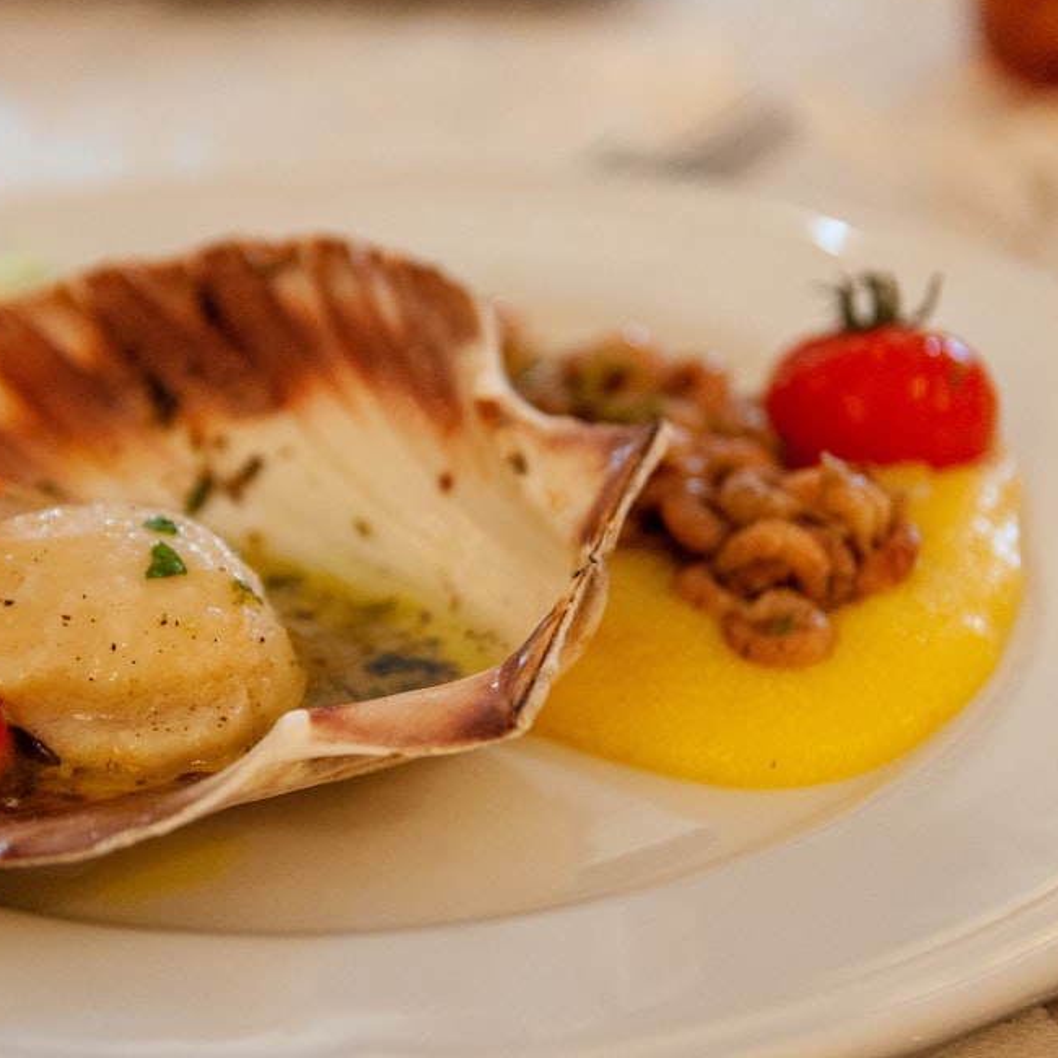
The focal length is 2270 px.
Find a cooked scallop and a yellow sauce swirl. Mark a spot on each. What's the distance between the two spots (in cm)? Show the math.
Cooked scallop: pixel (126, 640), depth ≈ 25.5 cm
Yellow sauce swirl: pixel (827, 702), depth ≈ 26.0 cm
Offset across the image ≈ 8.0 cm
Depth offset = 26.0 - 25.5 = 0.5 cm
Total distance = √(offset across the image² + depth offset²) = √(8.0² + 0.5²) = 8.0 cm
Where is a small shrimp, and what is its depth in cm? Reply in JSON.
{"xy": [780, 630], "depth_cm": 26.6}
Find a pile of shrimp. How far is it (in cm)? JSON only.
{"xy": [733, 495], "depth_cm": 28.3}
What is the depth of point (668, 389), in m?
0.317
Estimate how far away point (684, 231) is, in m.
0.364
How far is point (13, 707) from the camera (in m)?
0.254
